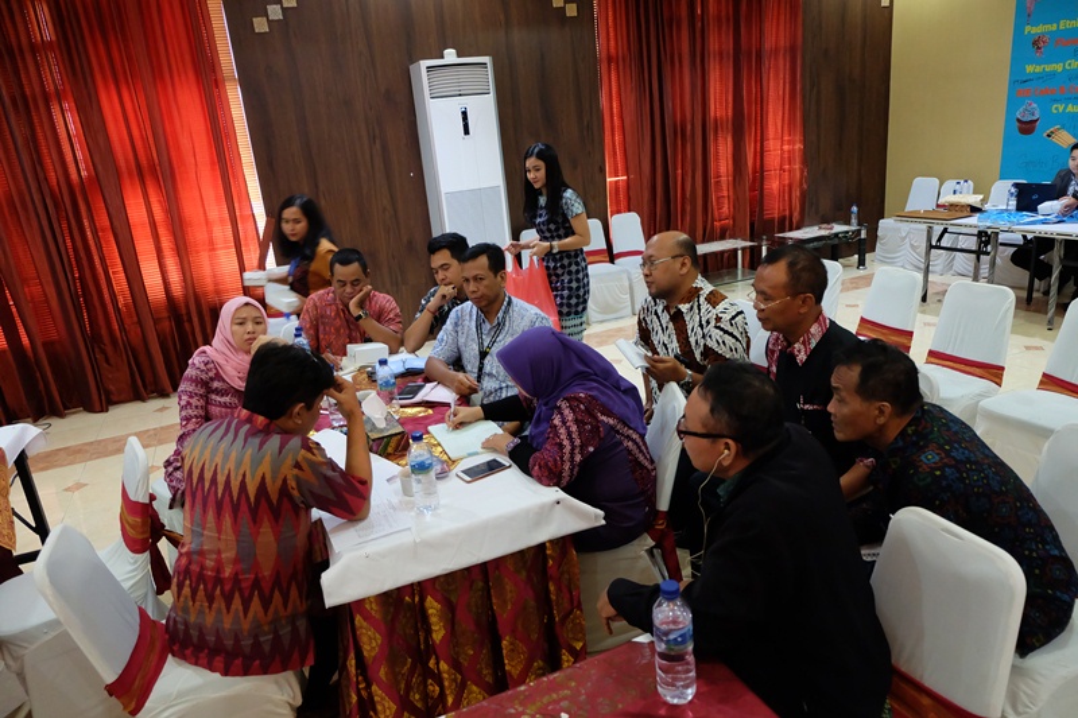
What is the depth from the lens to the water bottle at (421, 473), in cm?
197.8
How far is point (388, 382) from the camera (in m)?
2.707
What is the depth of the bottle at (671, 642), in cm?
127.6
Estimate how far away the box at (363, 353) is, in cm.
352.9
